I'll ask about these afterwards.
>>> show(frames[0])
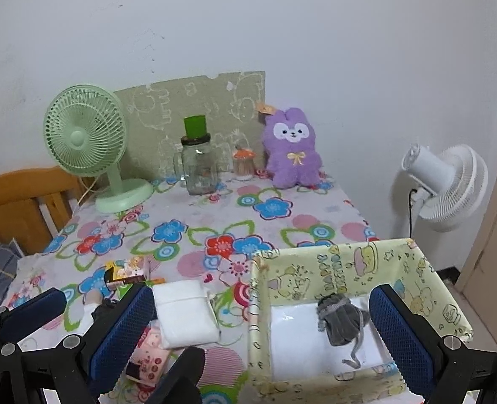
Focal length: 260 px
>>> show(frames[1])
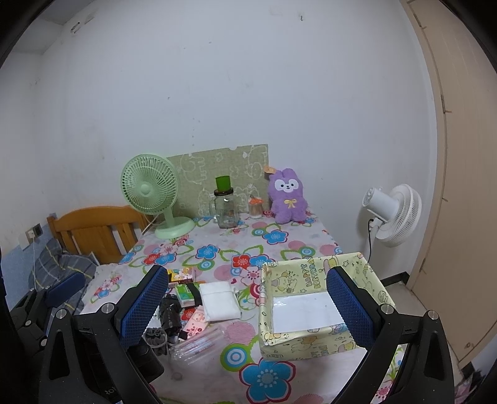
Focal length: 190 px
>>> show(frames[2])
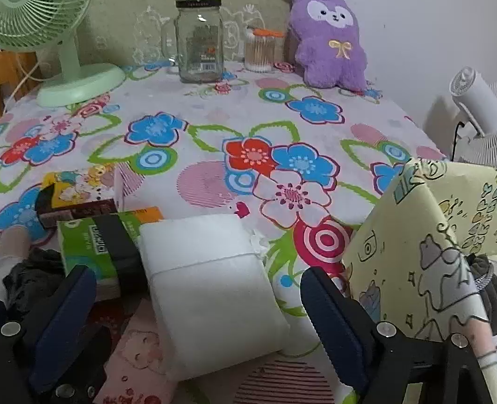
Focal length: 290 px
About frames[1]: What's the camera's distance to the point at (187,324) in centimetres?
32.6
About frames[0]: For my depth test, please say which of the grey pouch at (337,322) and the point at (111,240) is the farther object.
point at (111,240)
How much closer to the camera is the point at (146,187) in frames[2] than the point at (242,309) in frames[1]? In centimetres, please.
10.8
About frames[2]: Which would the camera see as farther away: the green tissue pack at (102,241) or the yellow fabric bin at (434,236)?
green tissue pack
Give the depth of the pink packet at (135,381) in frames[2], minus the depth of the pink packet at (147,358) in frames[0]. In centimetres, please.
-12.8
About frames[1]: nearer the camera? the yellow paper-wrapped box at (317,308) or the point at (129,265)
yellow paper-wrapped box at (317,308)
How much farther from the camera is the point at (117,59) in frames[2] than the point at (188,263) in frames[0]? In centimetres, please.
9.2
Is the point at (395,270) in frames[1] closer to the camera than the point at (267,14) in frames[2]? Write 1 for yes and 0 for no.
0
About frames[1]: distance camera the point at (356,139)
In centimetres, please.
71.6
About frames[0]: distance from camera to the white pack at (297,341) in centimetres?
26.5
